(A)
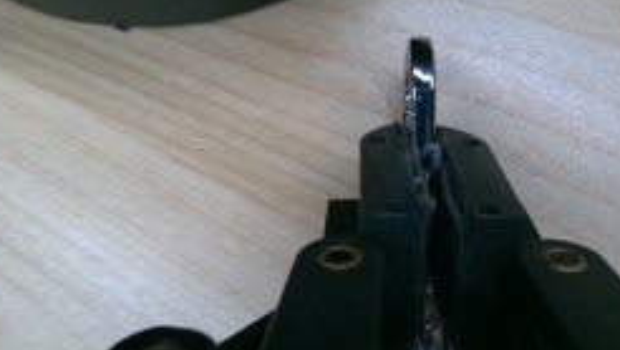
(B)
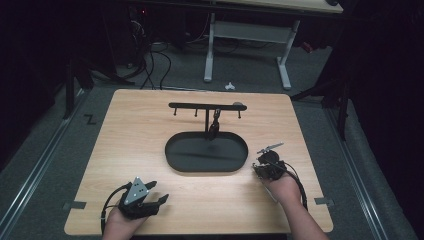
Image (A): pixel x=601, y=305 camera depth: 2.4 inches
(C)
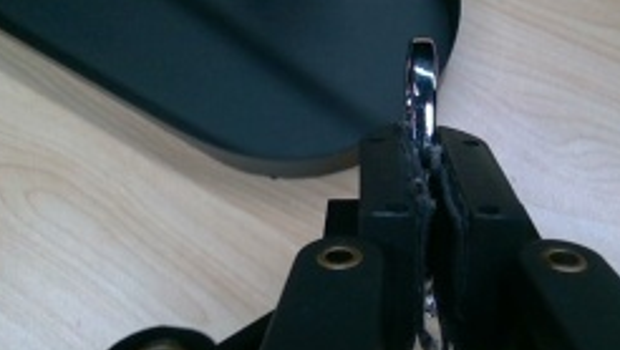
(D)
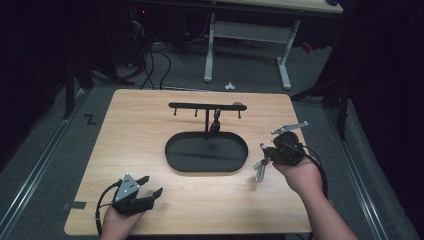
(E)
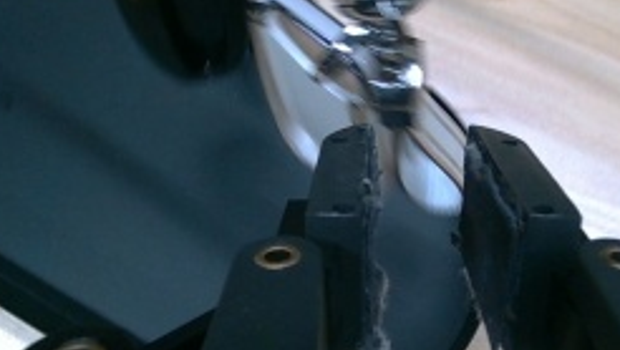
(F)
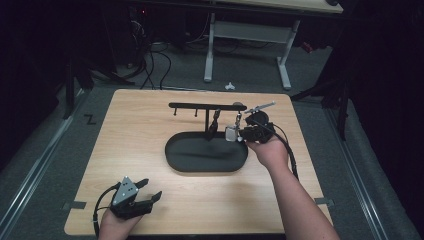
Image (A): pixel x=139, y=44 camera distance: 4.8 inches
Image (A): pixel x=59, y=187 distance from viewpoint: 4.8 inches
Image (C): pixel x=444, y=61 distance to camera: 10.1 inches
